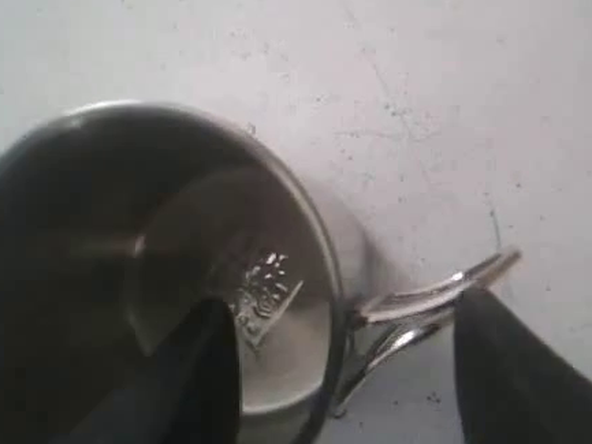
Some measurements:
**What's the camera depth reading for the point at (x=439, y=41)? [inches]**
8.2 inches

**Guess how far the point at (x=398, y=125) is from the lens. [inches]**
8.2 inches

**Judging from the image, how far is the point at (x=398, y=125) from the point at (x=528, y=294)? [inches]**
2.5 inches

**Taking 5 inches as the threshold, is the point at (x=587, y=104) beyond it from the camera? Reply YES or NO.**
YES

**What's the 3D distance the point at (x=464, y=99) to the point at (x=409, y=170)? [inches]**
1.1 inches

**So how far away from us is the point at (x=528, y=294) in this picture? [inches]**
7.7 inches

